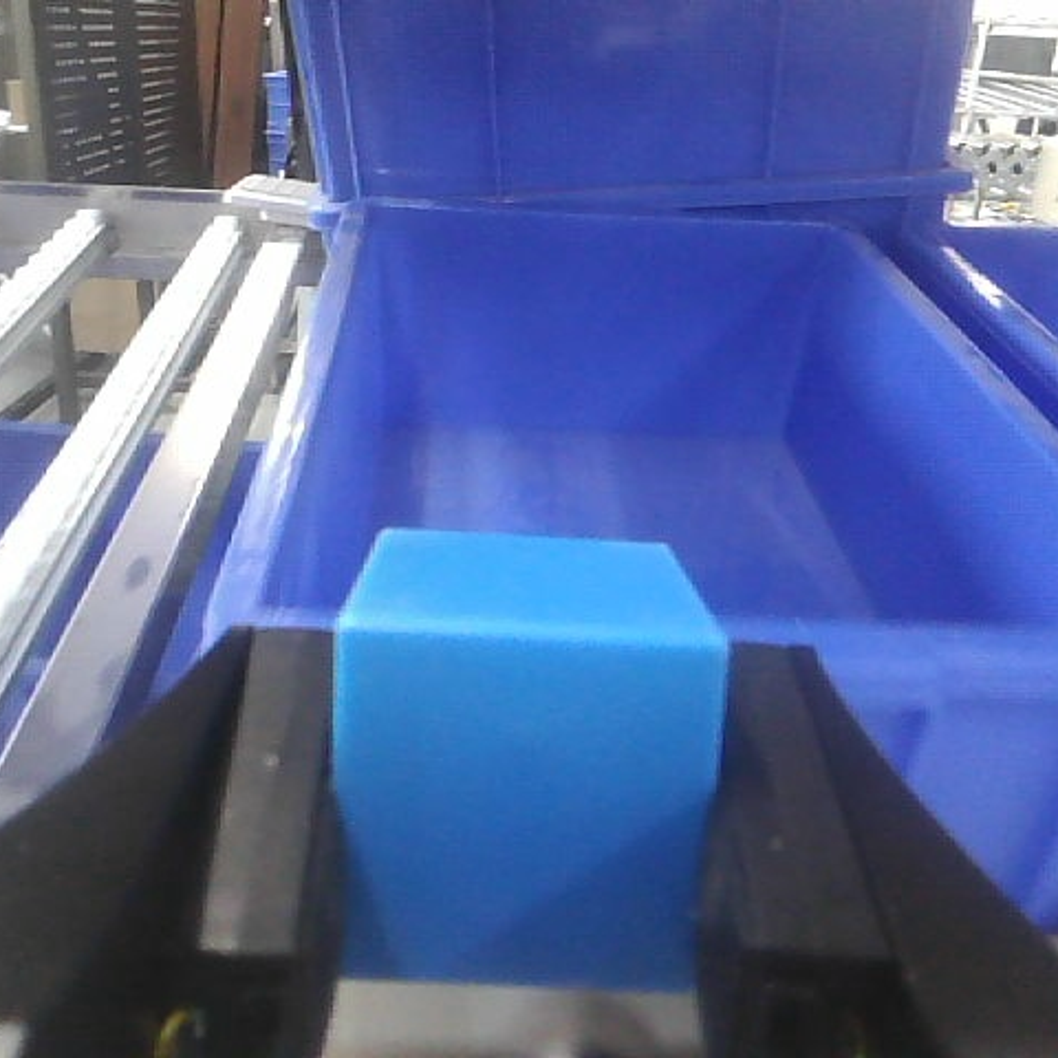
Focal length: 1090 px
Along the viewing direction, how far away is the blue bin? Tell me briefly.
Depth: 30.6 in.

Judging by the image, how wide do you think the blue block is? Tell me briefly.
Probably around 1.3 in.

Distance of the blue block from the lens? Tell me briefly.
About 3.8 in.

